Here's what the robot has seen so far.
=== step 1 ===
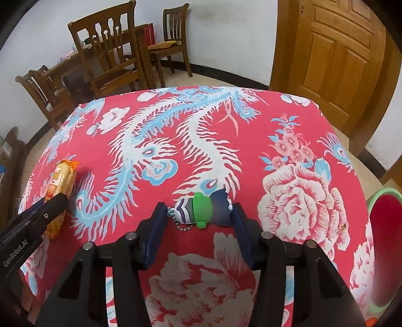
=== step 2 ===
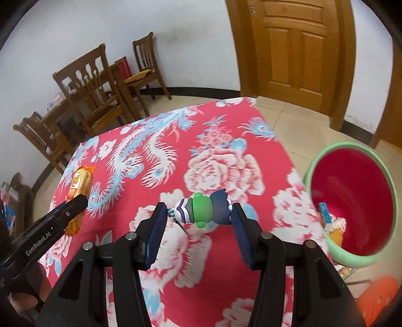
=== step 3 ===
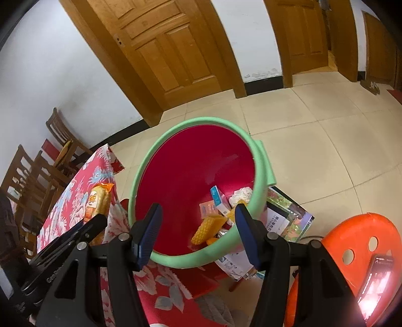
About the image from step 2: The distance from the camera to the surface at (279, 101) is 128.3 cm.
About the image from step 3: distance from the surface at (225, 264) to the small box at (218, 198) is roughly 18.0 cm
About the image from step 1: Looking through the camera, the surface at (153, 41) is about 151.3 cm away.
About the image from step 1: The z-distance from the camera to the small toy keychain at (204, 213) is 10.9 cm.
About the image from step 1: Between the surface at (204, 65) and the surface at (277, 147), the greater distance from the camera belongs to the surface at (204, 65).
